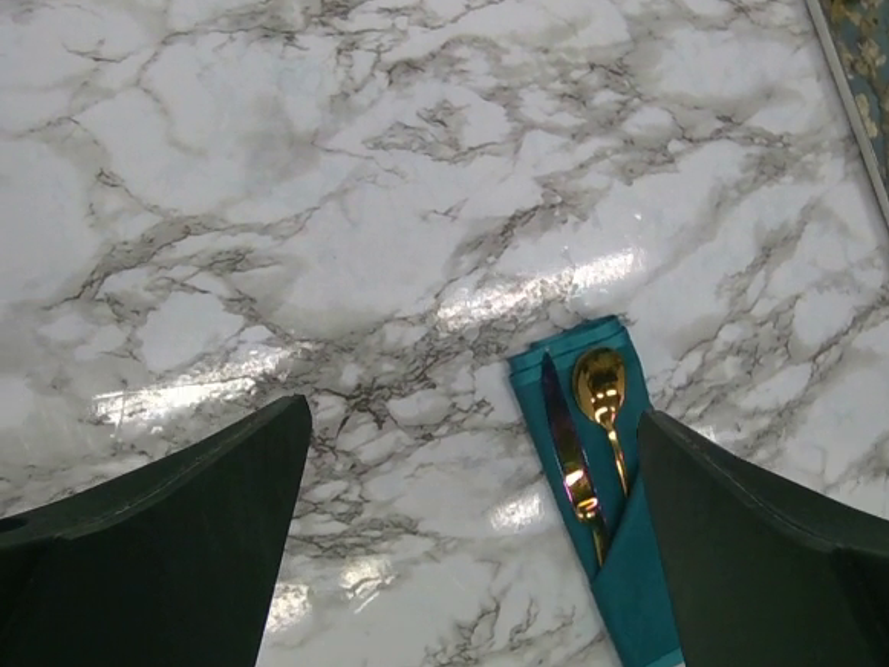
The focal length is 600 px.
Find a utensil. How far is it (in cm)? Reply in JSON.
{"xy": [576, 476], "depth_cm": 40.1}
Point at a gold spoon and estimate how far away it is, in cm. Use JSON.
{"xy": [600, 369], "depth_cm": 39.4}
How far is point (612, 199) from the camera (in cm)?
43.0
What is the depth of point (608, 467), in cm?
40.8
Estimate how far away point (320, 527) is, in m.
0.366
